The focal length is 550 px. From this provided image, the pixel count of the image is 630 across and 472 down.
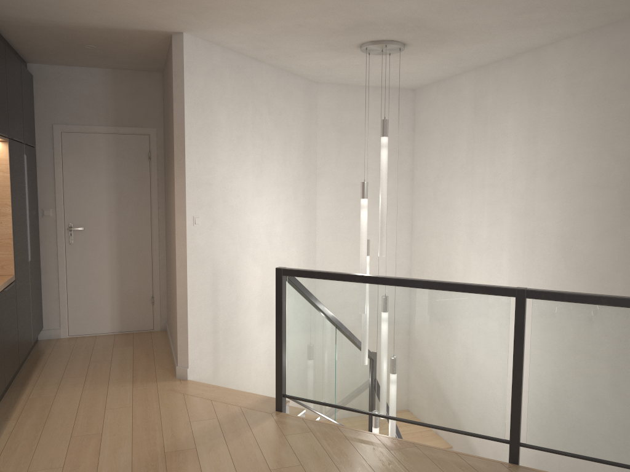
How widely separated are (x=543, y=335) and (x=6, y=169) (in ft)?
12.9

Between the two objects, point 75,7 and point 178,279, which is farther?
point 178,279

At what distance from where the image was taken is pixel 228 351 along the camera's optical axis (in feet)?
15.8

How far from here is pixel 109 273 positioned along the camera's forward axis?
561 centimetres

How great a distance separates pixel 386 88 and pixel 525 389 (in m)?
3.61

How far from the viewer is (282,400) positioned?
375cm

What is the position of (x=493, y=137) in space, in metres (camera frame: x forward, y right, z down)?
(5.10, 1.67, -0.92)

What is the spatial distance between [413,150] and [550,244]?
2.51m

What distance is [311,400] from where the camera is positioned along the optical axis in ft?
12.0

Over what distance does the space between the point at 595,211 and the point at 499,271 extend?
123cm

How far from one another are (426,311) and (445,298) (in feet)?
0.48

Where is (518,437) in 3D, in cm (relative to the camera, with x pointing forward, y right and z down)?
(305, 114, 113)

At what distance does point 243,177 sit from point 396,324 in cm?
221

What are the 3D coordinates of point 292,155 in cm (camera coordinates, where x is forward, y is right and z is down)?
(569, -23, -84)

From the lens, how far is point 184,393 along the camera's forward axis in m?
4.07

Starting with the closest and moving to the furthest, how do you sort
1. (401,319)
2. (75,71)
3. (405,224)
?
(401,319) < (75,71) < (405,224)

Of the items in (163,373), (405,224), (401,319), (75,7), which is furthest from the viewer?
(405,224)

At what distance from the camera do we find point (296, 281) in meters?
3.64

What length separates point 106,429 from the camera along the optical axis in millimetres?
3467

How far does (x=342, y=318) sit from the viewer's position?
351 centimetres

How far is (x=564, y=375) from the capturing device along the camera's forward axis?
2939mm

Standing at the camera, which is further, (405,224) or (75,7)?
(405,224)

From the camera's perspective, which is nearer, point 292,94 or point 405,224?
point 292,94
